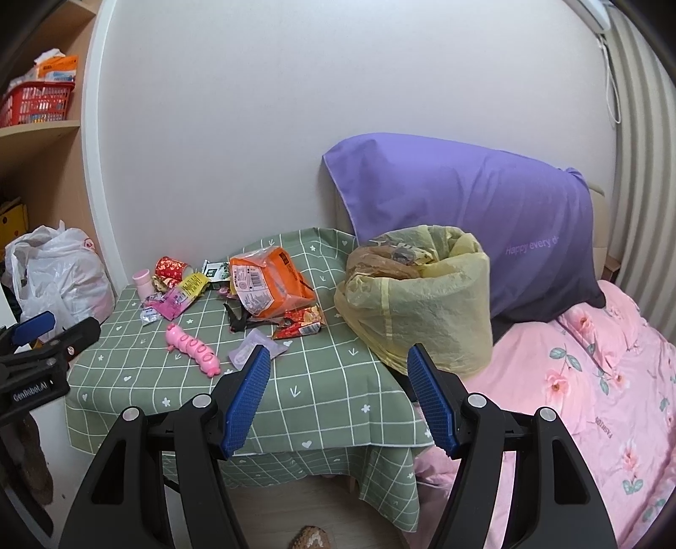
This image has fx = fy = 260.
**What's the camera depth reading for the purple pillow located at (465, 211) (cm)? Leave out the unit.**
52.4

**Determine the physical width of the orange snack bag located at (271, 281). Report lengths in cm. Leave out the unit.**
12.4

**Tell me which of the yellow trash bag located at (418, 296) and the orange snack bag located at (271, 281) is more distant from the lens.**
orange snack bag

